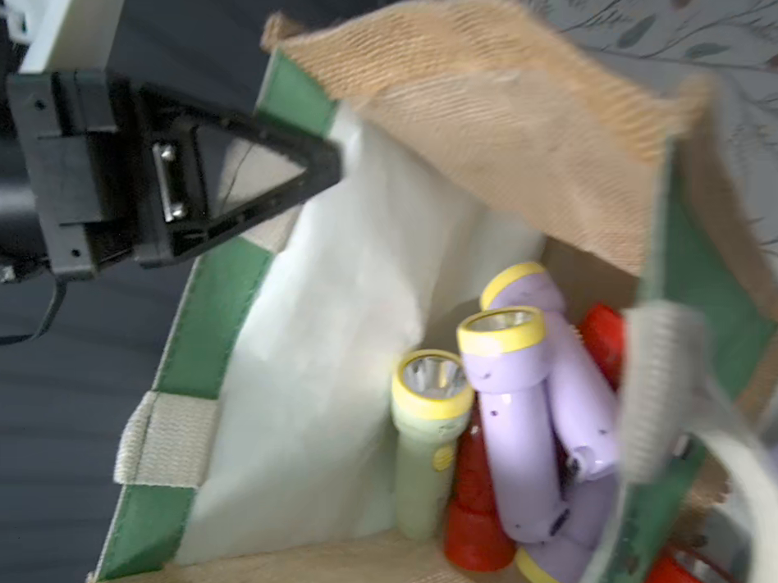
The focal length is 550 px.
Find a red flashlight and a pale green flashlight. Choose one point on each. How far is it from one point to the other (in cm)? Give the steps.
Red flashlight: pixel (473, 518), depth ≈ 33.6 cm
Pale green flashlight: pixel (424, 441), depth ≈ 32.3 cm
Gap in the image plane ≈ 5.4 cm
Depth gap = 33.6 - 32.3 = 1.3 cm
Distance = sqrt(gap in the image plane^2 + depth gap^2) = sqrt(5.4^2 + 1.3^2) = 5.6 cm
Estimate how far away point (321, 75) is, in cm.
21.8
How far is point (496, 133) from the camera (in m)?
0.218
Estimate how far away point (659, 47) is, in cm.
38.1
